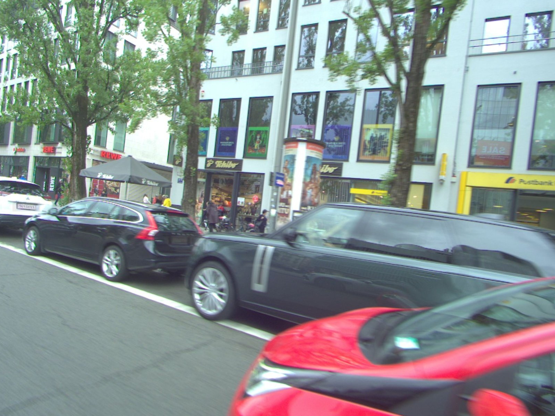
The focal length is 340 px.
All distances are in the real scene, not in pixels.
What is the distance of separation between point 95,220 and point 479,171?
15.2 meters

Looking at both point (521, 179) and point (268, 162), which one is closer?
point (521, 179)

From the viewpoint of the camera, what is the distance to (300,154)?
11.8m

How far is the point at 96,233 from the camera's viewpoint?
6.34m

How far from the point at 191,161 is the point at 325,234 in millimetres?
8197

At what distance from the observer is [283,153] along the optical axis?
10748 mm

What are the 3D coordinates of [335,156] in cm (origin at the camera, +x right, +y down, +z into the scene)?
(298, -256, 1787)

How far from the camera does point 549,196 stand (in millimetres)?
14472

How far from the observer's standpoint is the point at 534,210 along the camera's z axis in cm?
1825

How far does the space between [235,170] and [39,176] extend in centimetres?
2405

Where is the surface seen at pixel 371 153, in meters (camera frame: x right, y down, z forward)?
(4.59, -2.54, 16.99)

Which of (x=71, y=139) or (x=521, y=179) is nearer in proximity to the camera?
(x=521, y=179)

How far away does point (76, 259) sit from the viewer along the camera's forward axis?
7.36 meters

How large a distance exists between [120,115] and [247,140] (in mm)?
7055

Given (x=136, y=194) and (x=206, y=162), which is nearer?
(x=206, y=162)

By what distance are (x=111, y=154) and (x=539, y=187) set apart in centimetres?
3097

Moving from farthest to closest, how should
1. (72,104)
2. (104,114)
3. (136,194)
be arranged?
(136,194) > (104,114) > (72,104)

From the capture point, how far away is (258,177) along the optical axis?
22.5 m

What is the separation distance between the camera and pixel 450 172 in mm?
15486

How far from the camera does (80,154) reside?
16455 mm

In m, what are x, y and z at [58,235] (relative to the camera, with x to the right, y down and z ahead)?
(-4.53, 0.56, 6.91)

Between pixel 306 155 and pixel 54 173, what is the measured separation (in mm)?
29107

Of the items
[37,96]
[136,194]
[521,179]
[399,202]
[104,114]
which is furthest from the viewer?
[136,194]
